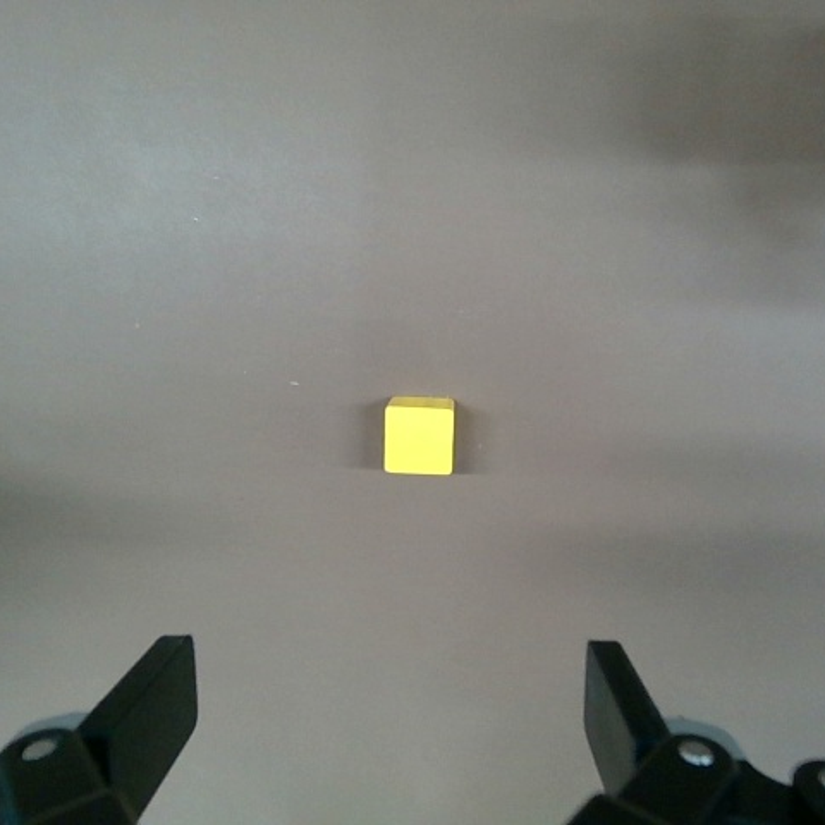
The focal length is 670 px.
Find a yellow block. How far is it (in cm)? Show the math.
Pixel: (420, 437)
Edge pixels: (385, 435), (452, 435)
Apparent size = 452 - 385 = 67 px
Physical size ~ 4.8 cm
Depth = focal length * physical size / apparent size = 670 * 4.8 / 67 = 48.0 cm
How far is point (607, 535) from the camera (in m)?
0.538
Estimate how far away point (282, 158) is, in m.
0.493
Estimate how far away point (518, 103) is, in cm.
48.1
